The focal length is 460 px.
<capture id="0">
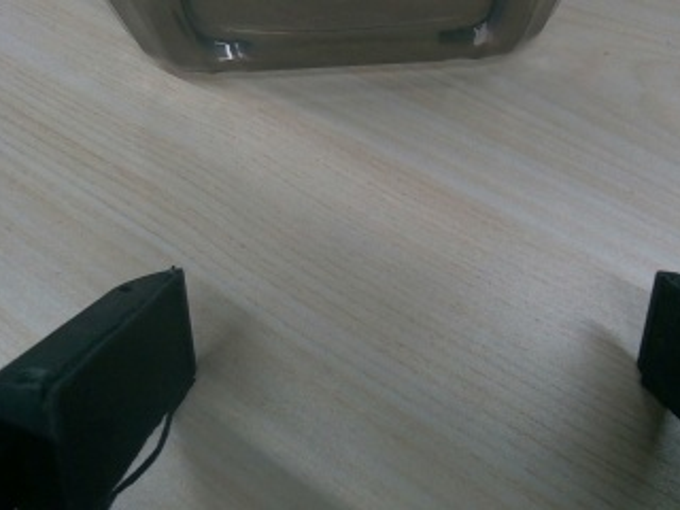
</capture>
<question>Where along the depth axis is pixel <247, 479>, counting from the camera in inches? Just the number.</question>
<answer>3.5</answer>
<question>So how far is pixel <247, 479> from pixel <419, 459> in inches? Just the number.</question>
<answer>1.3</answer>
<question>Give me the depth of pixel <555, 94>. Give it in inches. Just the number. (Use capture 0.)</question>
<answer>5.0</answer>
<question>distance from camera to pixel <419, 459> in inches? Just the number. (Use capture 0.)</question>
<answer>3.5</answer>
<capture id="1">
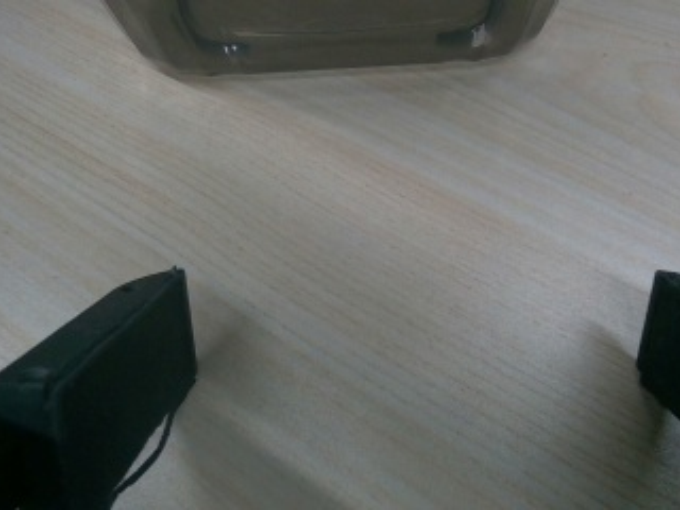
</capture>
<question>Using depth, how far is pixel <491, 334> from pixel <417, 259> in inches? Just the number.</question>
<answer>0.9</answer>
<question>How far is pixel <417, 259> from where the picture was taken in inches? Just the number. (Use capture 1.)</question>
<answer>4.2</answer>
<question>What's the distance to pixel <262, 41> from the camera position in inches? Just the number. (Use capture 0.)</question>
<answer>5.3</answer>
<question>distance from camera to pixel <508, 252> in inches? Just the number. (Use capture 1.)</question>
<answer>4.2</answer>
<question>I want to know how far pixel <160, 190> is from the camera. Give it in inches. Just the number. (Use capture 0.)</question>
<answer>4.8</answer>
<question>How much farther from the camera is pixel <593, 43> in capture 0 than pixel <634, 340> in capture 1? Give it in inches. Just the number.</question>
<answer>1.6</answer>
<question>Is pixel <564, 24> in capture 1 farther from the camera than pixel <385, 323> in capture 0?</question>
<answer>yes</answer>
